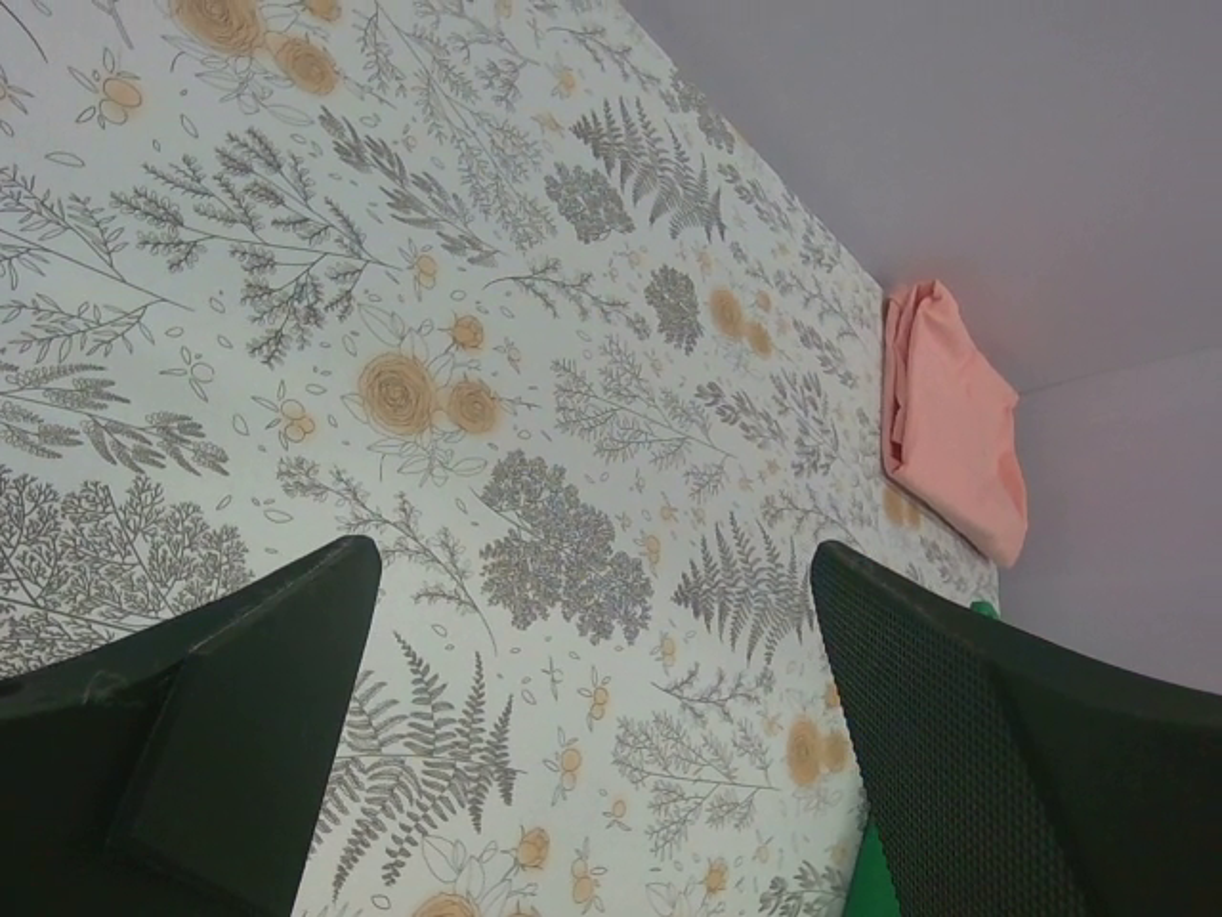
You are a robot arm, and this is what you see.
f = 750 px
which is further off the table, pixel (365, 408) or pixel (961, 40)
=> pixel (961, 40)
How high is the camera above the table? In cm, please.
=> 30.0 cm
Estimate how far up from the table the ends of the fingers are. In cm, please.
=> 19.0 cm
